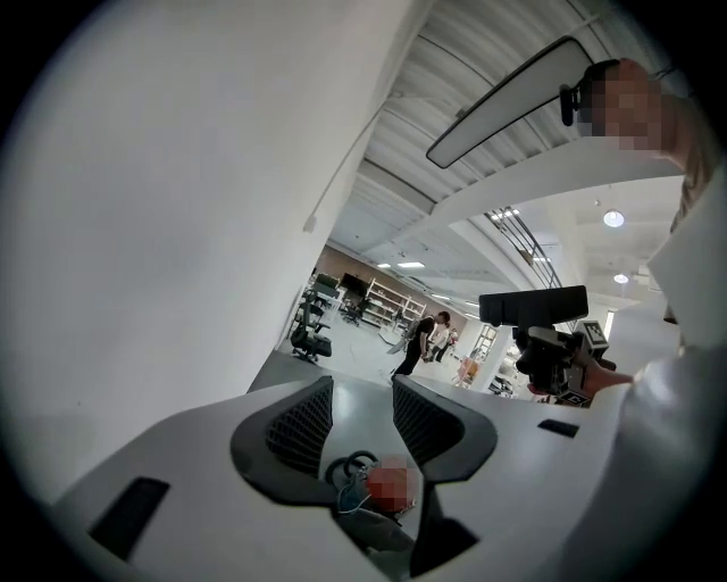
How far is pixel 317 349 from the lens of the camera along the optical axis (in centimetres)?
216.1

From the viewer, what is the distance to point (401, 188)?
6.656ft

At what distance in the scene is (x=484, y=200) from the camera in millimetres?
1375

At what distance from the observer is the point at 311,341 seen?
214.5 cm

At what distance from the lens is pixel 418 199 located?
2.091 m

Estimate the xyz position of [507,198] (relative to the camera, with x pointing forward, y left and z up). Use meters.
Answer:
(1.145, -1.247, 0.804)

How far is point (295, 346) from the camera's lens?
2.079 m

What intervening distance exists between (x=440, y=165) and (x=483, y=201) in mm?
673

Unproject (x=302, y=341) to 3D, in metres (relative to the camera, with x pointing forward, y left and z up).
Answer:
(2.085, 0.802, -0.668)

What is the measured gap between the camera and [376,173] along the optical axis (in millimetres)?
1946

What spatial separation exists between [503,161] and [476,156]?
0.794 feet

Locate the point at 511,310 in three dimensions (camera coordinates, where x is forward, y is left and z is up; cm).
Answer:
(31.9, -33.3, -4.8)

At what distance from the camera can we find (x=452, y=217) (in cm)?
185.9

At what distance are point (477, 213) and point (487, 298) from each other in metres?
1.659

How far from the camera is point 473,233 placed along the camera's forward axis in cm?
217.5
